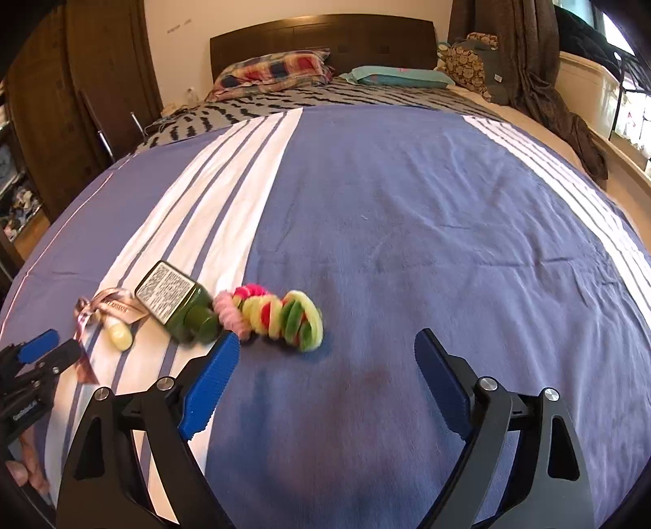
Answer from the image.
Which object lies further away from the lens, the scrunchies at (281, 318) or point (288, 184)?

point (288, 184)

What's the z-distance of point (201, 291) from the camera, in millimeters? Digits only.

148

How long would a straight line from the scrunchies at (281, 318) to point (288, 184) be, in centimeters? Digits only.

18.9

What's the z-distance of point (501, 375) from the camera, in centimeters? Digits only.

10.8

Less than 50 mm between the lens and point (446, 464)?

No.

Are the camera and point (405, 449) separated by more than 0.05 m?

Yes.

